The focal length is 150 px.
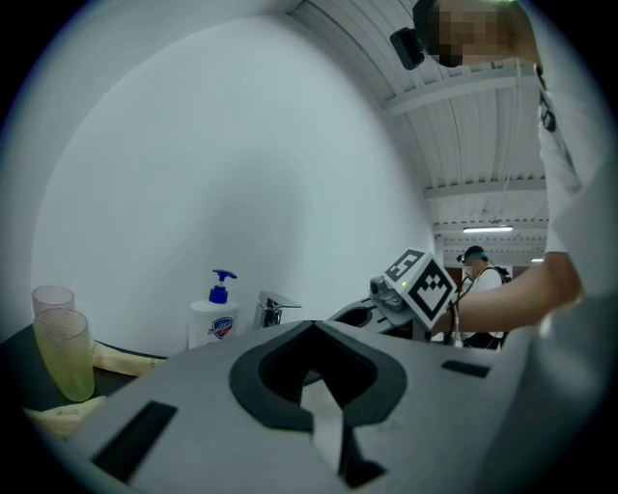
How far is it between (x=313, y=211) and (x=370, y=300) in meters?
0.30

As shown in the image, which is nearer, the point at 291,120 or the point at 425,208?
the point at 291,120

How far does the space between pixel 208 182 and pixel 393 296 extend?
0.38 meters

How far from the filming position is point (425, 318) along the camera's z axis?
12.2 centimetres

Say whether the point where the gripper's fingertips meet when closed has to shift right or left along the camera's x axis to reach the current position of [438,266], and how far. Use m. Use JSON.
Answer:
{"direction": "right", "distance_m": 0.136}

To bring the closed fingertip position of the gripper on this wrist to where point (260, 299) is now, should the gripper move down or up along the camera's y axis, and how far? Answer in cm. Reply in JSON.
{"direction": "down", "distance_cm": 5.4}

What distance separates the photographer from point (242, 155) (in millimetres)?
293

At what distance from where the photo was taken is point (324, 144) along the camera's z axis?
472 mm

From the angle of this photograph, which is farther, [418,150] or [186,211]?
[418,150]

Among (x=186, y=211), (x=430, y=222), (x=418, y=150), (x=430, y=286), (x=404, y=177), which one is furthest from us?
(x=430, y=222)

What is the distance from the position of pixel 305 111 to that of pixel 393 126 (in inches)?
57.82

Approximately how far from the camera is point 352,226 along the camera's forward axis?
1.855 feet

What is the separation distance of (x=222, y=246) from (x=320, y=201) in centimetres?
31.3

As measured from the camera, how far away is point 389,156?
94.8 cm

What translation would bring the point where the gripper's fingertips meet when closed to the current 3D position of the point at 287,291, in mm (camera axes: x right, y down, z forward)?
(-67, 66, 263)

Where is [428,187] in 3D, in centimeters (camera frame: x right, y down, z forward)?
(208.1, -104.5, 204.3)

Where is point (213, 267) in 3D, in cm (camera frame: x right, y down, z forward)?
(-19.3, 4.2, 26.2)

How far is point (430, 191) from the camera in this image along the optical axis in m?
2.05

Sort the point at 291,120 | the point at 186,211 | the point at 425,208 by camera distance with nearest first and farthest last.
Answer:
the point at 186,211, the point at 291,120, the point at 425,208

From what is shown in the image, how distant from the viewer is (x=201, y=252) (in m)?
0.25

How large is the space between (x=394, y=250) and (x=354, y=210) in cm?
52.4

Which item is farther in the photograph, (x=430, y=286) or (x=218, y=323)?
(x=218, y=323)

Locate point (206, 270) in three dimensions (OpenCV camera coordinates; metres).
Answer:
(-0.205, 0.047, 0.252)

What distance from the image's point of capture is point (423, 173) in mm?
1791

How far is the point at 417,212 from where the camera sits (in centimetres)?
151.7

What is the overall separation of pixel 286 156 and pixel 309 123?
0.658 ft

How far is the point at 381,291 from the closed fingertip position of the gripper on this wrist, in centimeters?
11.9
